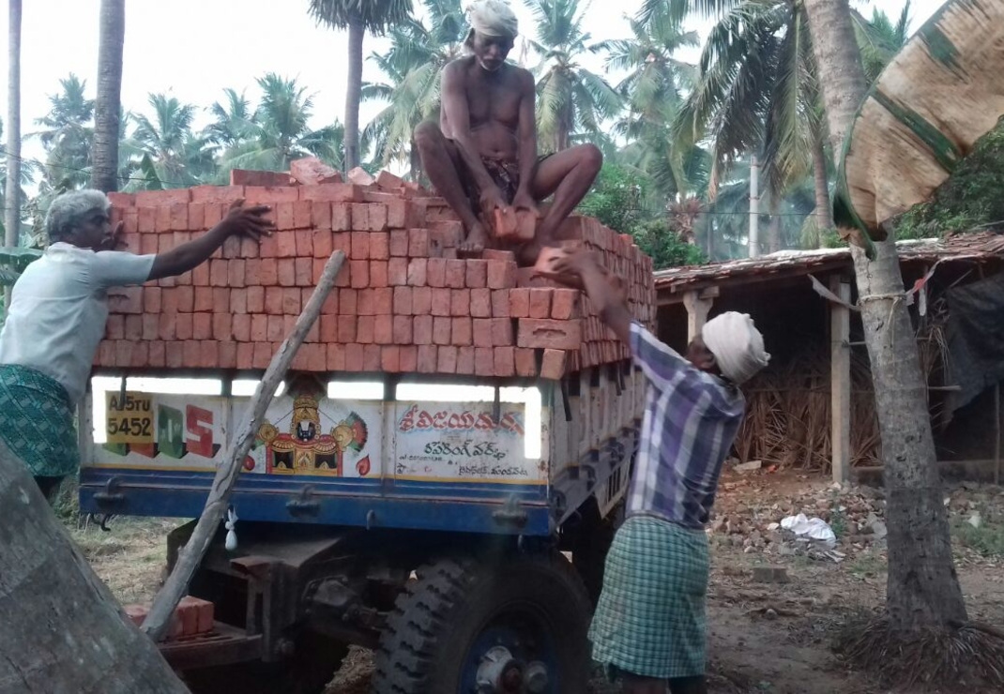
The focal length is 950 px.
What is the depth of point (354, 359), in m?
3.342
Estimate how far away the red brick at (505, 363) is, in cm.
321.7
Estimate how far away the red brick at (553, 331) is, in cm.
319.1
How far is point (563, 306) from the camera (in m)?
3.193
